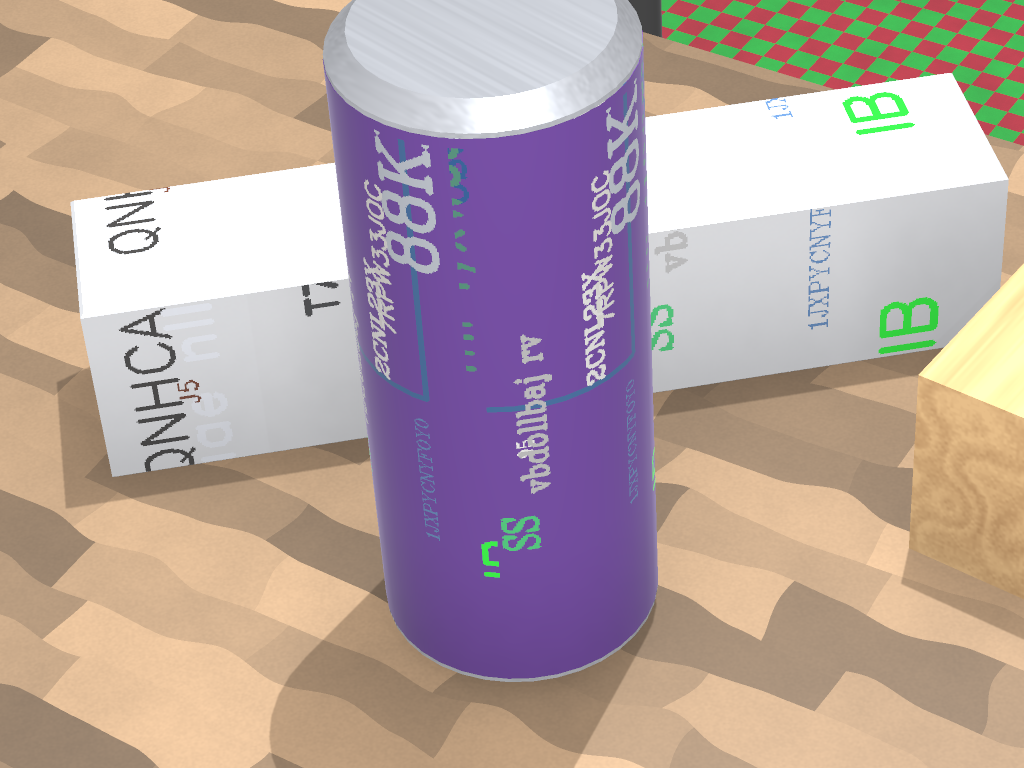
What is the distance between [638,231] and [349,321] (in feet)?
0.34

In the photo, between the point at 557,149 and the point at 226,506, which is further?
the point at 226,506

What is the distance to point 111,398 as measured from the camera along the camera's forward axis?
1.821 ft

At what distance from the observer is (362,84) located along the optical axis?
44.0 centimetres

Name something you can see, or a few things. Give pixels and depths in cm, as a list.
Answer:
- can (502, 321): 45.6 cm

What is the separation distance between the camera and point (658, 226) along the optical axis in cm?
55.2

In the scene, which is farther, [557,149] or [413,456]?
[413,456]

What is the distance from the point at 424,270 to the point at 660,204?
11.6 cm

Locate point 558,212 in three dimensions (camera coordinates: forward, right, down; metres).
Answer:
(0.445, 0.008, -0.028)

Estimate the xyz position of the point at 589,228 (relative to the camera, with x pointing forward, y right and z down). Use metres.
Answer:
(0.451, 0.013, -0.026)

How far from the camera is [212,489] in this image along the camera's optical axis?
1.853ft

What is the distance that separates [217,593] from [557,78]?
154 mm

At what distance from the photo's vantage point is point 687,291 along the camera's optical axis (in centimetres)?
56.3

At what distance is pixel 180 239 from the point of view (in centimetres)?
55.7

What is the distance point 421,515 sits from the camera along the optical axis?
0.49 m

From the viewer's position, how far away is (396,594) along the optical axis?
51.8 centimetres

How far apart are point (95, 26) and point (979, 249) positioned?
0.825 ft

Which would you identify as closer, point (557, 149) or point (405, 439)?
point (557, 149)
